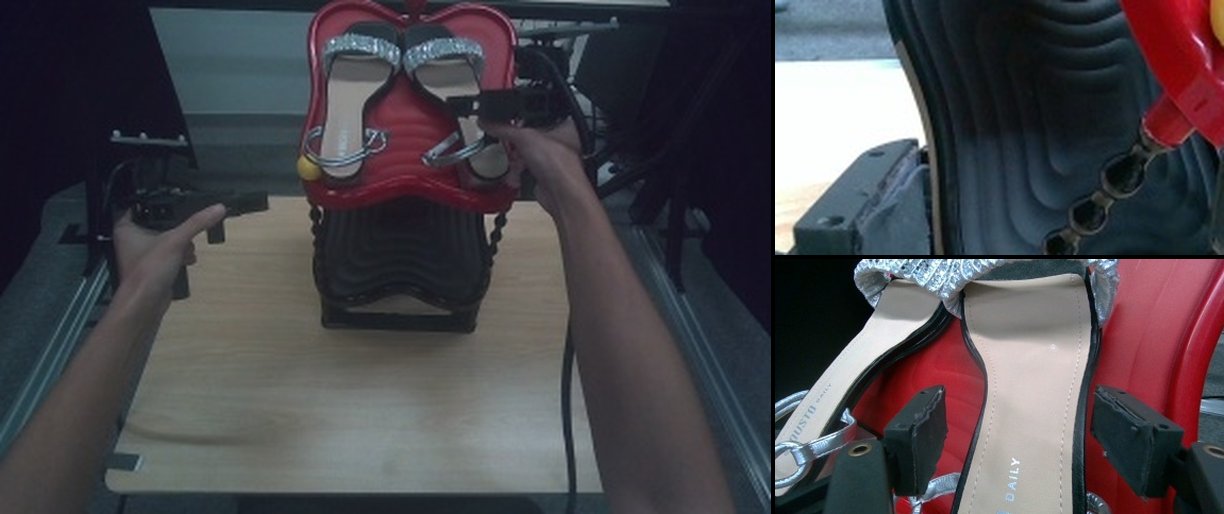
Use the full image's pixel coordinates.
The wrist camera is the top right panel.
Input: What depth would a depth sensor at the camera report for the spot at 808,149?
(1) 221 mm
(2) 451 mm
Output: 2
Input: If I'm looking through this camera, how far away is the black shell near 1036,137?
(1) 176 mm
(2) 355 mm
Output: 2
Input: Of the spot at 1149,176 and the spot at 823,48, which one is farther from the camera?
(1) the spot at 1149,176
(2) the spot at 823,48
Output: 2
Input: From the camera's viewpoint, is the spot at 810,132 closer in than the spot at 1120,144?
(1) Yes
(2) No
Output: 2
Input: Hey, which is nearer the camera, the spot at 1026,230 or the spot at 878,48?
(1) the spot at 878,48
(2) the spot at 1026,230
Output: 2
